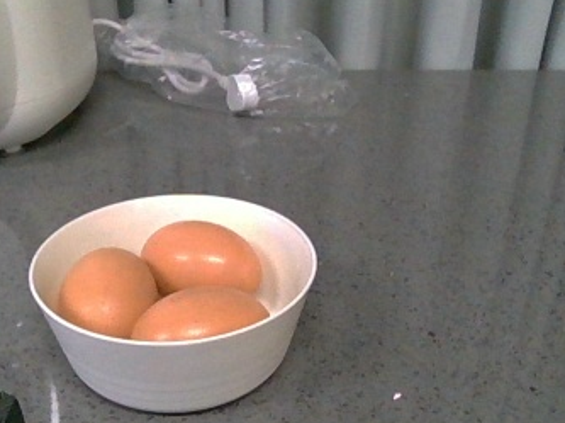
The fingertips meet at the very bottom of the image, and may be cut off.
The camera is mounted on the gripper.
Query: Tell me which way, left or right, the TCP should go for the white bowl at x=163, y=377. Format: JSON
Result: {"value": "left"}
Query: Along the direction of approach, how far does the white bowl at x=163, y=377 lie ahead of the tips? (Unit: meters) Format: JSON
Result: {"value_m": 0.115}
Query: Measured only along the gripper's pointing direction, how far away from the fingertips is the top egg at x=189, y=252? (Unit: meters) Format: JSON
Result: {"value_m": 0.185}
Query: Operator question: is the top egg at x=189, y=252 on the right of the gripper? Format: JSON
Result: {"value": false}
